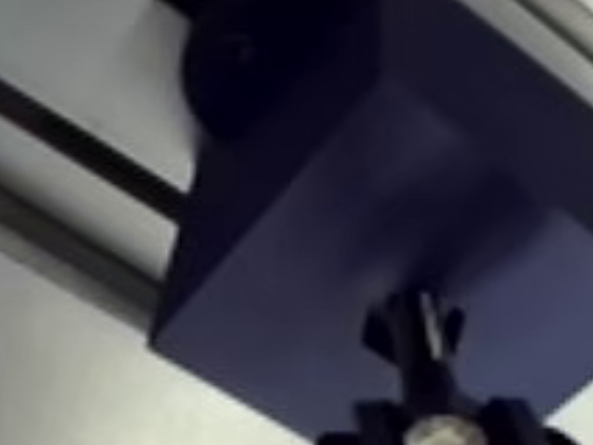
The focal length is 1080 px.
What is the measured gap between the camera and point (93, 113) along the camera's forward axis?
259 mm

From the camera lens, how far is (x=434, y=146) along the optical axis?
0.591 feet

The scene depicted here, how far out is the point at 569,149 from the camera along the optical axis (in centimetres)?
21.4

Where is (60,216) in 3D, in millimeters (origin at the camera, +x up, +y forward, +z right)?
(2, 280, -62)

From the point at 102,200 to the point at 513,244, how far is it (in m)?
0.124

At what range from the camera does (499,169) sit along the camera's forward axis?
182 mm

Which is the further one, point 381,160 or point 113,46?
point 113,46

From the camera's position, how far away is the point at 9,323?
11.19 inches

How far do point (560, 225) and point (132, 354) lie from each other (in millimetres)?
141

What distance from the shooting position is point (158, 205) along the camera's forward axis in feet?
0.909

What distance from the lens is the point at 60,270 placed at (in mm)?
277

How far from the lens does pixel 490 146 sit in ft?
0.605

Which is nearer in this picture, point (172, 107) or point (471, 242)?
point (471, 242)

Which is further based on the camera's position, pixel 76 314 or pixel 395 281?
pixel 76 314

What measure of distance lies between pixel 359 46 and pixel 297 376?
65mm

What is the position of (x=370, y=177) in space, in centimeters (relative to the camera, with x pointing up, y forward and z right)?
(0.8, 18.4, 1.3)

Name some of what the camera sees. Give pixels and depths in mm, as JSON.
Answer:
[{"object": "bolt", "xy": [423, 384], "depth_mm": 177}]
